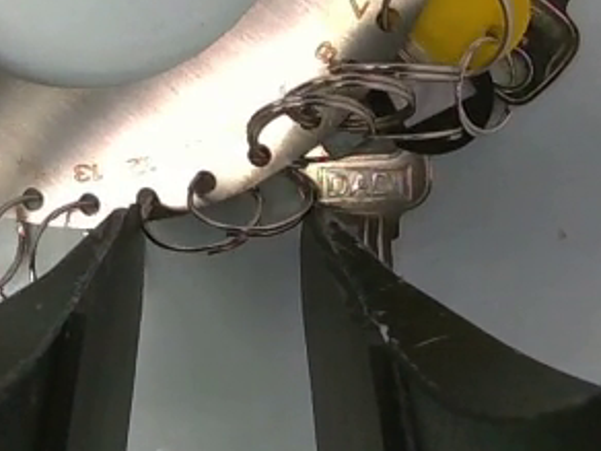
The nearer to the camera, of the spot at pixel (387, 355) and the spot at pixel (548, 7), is the spot at pixel (387, 355).
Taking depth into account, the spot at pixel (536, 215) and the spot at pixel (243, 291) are 0.056 metres apart.
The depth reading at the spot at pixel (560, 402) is 0.069 metres.
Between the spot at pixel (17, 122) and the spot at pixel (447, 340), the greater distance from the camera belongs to the spot at pixel (17, 122).
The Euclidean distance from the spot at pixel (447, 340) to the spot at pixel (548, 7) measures 0.082 metres.
